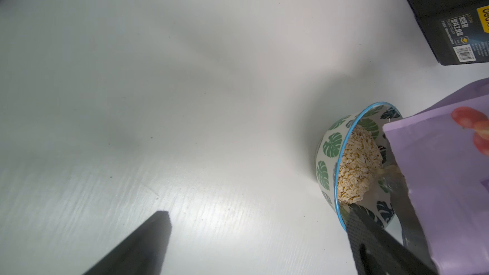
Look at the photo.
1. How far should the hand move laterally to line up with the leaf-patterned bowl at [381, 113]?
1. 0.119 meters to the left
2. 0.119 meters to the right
2
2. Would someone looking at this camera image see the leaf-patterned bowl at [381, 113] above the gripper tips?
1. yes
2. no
1
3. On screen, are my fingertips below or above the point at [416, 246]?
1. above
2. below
1
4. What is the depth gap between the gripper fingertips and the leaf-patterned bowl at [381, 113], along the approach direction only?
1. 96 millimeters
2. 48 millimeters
1
